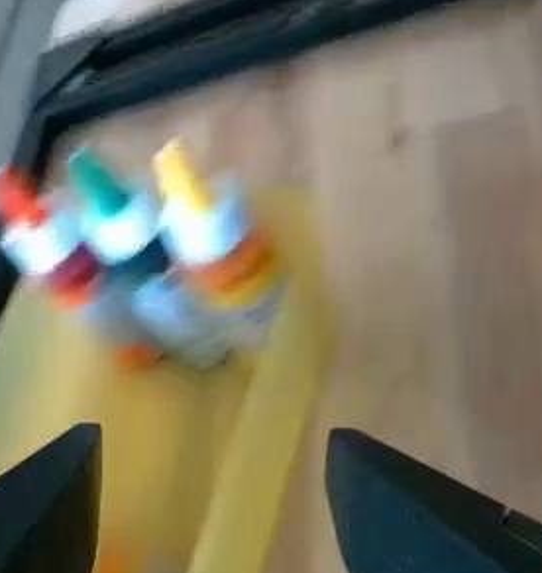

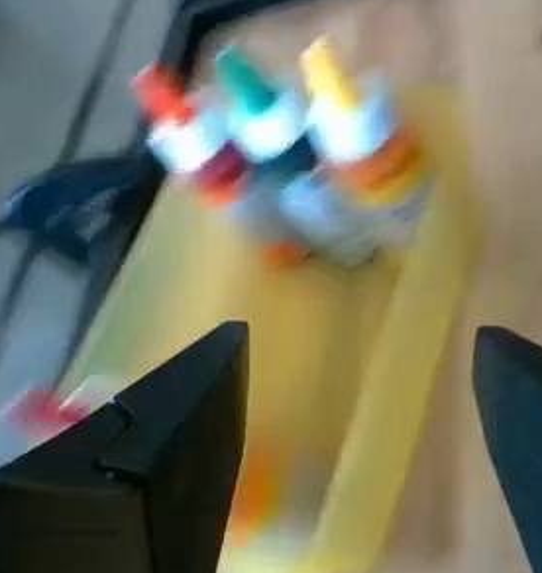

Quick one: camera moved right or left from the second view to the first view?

right

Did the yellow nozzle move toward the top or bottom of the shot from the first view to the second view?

top

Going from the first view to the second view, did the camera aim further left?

yes

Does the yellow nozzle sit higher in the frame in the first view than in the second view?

no

